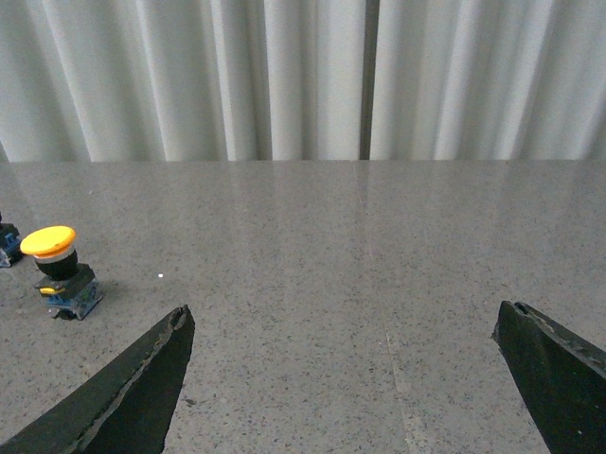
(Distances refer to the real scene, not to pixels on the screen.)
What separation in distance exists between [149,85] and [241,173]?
0.224m

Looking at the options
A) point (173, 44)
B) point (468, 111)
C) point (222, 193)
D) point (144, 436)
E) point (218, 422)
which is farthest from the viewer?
point (468, 111)

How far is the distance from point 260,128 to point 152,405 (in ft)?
2.140

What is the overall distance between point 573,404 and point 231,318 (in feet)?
0.931

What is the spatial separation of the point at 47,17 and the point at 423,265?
64.9 centimetres

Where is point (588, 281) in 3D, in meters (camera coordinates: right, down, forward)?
(0.282, 0.049, 0.369)

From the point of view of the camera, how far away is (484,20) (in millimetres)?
578

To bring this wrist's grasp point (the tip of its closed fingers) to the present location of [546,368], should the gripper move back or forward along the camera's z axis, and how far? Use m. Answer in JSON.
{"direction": "back", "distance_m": 0.018}

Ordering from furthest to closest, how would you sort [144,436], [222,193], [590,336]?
[222,193] → [590,336] → [144,436]

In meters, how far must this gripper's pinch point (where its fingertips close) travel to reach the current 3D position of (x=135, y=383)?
0.050

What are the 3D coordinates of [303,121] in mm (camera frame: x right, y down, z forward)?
(0, -199, 679)

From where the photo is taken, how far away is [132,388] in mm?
70

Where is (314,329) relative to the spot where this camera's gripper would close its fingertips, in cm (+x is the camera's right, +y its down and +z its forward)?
(0.2, 6.0, 21.8)

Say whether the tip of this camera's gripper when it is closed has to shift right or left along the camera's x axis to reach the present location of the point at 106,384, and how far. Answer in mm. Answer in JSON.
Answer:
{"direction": "left", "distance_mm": 44}

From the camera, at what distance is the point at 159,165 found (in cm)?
65.3

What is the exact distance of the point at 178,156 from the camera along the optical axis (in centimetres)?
69.4

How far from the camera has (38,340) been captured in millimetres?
310

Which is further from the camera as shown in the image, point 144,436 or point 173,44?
point 173,44

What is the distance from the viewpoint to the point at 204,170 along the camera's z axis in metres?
0.631

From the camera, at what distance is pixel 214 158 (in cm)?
73.6

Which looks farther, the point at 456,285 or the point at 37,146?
the point at 37,146

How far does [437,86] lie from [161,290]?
0.547m

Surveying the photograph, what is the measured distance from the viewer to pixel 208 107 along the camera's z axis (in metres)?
0.686

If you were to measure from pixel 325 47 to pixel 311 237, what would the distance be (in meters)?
0.346

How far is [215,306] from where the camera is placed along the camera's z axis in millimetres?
343

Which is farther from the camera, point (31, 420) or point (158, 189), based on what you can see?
point (158, 189)

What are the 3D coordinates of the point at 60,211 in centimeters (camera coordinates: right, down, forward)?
(-33.2, -2.8, 51.0)
